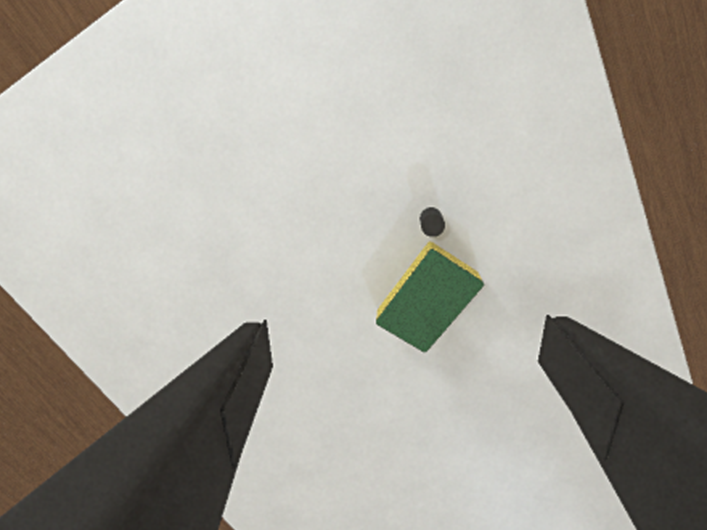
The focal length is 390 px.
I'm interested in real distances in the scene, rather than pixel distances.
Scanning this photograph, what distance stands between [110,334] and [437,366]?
343 mm

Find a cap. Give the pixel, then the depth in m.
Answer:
(431, 222), 0.312 m

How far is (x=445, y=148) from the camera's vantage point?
310 millimetres

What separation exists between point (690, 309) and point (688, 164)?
0.41 metres

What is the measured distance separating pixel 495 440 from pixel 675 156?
89.4 centimetres

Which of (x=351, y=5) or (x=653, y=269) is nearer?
(x=351, y=5)

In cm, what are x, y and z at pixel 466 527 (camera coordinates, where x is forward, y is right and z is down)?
(48.1, 14.5, 33.2)

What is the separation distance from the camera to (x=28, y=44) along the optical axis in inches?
37.51

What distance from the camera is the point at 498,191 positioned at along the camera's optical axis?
0.32m

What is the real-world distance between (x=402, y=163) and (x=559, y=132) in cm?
12.6

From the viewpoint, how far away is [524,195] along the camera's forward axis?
1.041 feet

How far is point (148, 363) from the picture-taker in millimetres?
428

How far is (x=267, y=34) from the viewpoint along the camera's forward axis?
294mm

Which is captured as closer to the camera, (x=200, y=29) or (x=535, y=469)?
(x=200, y=29)

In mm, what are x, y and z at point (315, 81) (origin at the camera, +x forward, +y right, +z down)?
(302, -29, -143)

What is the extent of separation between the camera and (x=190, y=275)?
381 millimetres

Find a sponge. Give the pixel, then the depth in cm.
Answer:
[428, 297], 33.4 cm

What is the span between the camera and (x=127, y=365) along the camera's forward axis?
0.43m

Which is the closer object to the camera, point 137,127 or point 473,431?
point 137,127
